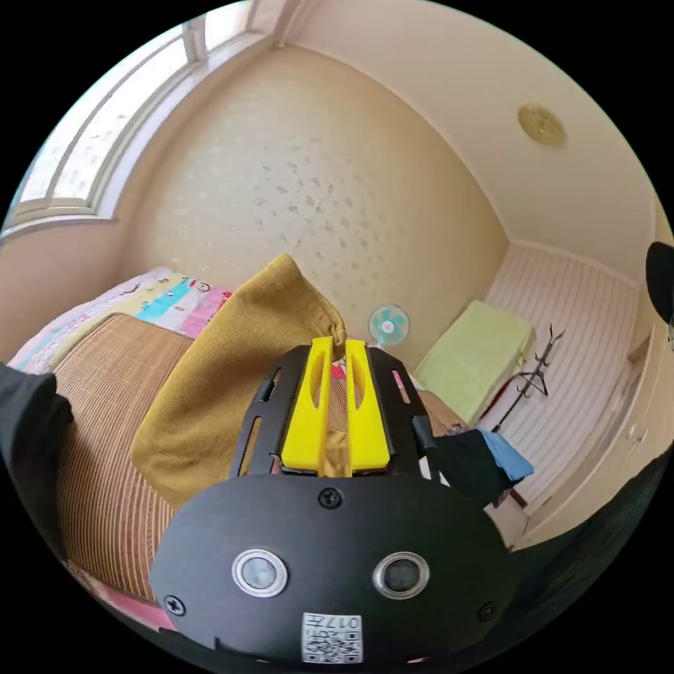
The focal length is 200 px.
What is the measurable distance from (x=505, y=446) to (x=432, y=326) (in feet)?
5.673

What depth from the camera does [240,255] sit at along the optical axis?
1214mm

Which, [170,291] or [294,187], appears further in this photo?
[294,187]

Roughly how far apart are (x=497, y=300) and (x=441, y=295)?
43.14 inches

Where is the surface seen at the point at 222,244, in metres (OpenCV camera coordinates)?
(-0.807, -0.684, 1.137)

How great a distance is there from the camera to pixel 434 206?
153.3cm

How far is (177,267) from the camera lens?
1.071 meters

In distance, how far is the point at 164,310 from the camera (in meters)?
0.663

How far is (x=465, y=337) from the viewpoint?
207.1cm

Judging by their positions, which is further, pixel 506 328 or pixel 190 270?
pixel 506 328

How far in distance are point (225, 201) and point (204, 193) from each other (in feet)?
0.565

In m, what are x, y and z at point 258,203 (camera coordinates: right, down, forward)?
(-0.553, -0.970, 1.106)

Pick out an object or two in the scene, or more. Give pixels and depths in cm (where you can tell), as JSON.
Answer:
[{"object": "patterned sheet", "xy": [175, 302], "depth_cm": 76.8}, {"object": "coat stand", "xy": [533, 379]}, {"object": "pale green cover", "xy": [478, 351], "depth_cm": 188.6}, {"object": "mat", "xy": [105, 421]}, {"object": "small fan", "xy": [388, 327], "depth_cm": 157.7}, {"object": "speckled wall", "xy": [316, 196], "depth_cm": 121.6}]

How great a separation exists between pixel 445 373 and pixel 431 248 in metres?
1.367

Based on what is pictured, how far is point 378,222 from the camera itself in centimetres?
144.7

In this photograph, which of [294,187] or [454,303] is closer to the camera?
[294,187]

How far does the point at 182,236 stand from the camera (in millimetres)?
1001

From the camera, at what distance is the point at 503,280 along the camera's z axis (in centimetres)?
221.4
